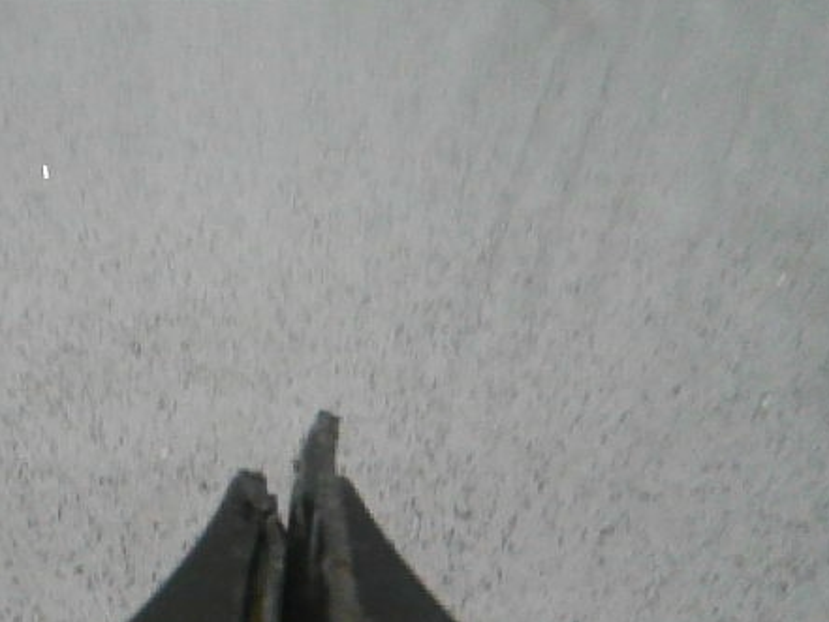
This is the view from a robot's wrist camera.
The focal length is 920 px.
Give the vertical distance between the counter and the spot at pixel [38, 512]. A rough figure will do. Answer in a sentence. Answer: It's 0 centimeters up.
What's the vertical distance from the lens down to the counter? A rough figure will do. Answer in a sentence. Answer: It's 24 centimeters up.
